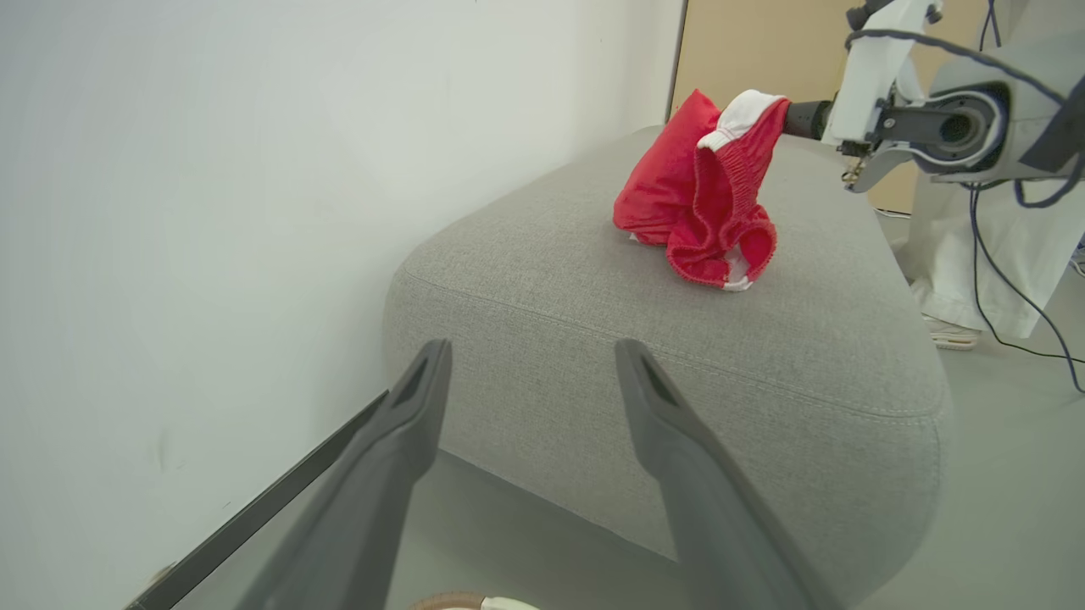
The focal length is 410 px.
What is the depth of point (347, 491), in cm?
6.3
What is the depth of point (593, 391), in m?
0.340
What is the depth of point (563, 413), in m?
0.356
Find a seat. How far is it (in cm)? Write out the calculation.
Position in the image: (677, 357)
Endpoints: (404, 261), (949, 410)
Apparent span = sqrt((949 - 404)^2 + (410 - 261)^2) = 565 px
Physical span ≈ 47.8 cm
Depth = focal length * physical span / apparent span = 410 * 47.8 / 565 = 34.7 cm
